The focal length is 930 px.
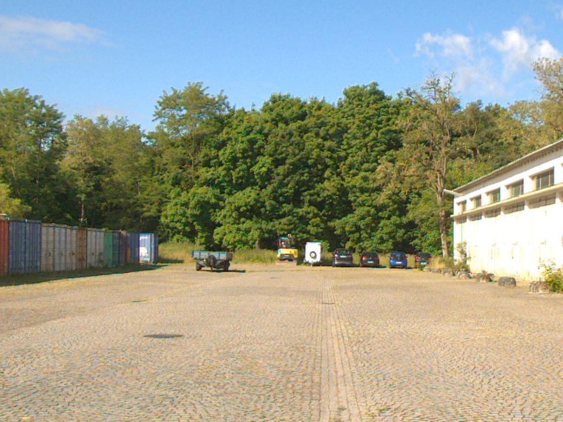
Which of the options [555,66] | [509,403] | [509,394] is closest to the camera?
[509,403]

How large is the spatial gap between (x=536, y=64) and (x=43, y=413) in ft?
230

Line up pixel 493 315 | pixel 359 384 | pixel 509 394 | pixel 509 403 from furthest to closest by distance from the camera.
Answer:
1. pixel 493 315
2. pixel 359 384
3. pixel 509 394
4. pixel 509 403

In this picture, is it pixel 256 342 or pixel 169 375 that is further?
pixel 256 342

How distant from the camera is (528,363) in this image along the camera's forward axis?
12073mm

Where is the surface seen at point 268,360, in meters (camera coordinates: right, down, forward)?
(-0.18, 1.98, 12.79)

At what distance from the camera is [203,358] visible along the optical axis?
13.1 m

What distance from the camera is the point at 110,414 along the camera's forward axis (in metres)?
8.54

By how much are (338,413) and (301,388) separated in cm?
149

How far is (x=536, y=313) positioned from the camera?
21341mm

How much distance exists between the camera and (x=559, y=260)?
124ft

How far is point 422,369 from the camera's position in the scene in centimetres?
1199

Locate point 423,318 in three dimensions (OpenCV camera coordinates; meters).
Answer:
(3.19, 2.30, 20.63)

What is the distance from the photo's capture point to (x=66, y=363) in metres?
12.5

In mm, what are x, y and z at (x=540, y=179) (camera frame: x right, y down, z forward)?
(11824, -1396, 41960)

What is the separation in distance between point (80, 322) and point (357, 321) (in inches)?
237

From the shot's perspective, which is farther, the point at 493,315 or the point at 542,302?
the point at 542,302

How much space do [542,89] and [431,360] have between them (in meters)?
64.4

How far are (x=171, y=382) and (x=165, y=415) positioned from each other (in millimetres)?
2088

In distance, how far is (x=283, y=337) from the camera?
16544 millimetres

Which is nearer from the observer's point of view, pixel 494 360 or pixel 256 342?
pixel 494 360

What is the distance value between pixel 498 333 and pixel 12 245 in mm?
31184

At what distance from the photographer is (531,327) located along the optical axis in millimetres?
17270
